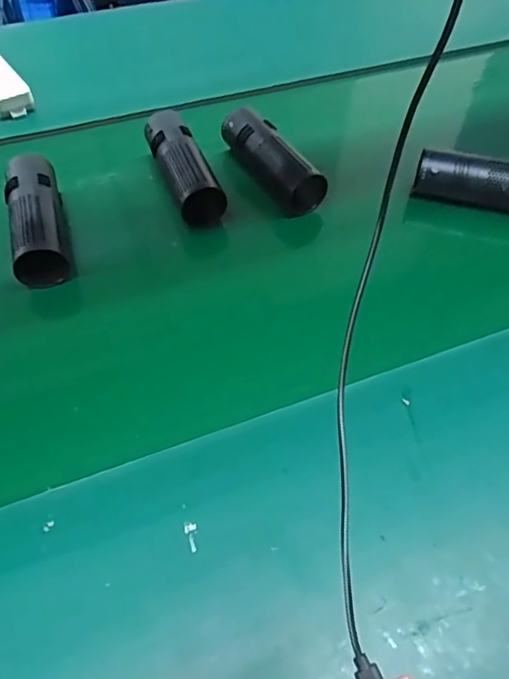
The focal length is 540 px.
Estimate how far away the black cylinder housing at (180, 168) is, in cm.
65.9
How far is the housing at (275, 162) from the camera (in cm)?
67.2
